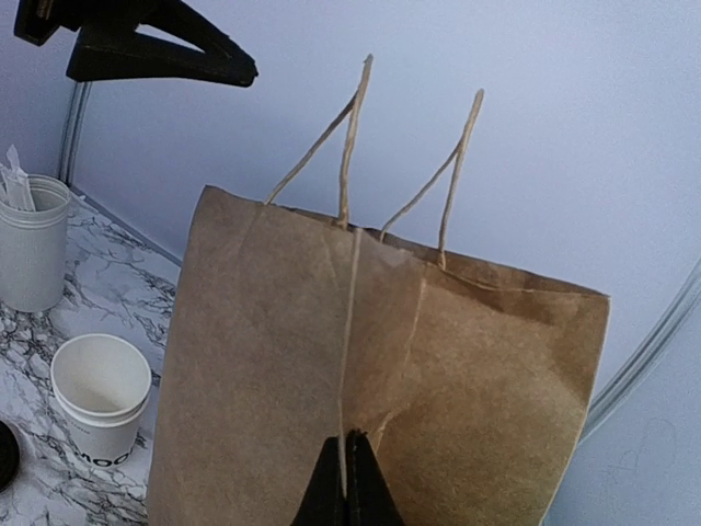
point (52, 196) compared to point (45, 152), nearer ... point (52, 196)
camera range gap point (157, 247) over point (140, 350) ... 22 cm
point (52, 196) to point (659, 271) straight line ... 92 cm
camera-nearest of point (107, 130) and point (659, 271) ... point (659, 271)
